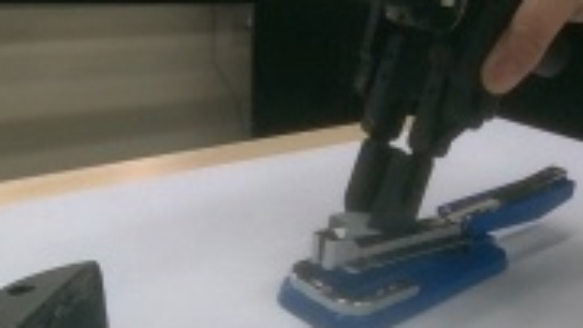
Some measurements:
<question>The spot at pixel (304, 20) — depth? (Unit: meters) Digits only.</question>
<answer>1.551</answer>
<question>Point to the stapler, then give the depth in meters. If it isn't there, say "NOT_FOUND".</question>
<answer>(404, 271), 0.345 m</answer>
<question>I'm checking: the spot at pixel (339, 184) further than 0.92 m from the camera? Return a boolean.</question>
<answer>False</answer>
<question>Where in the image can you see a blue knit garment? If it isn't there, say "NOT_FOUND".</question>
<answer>NOT_FOUND</answer>
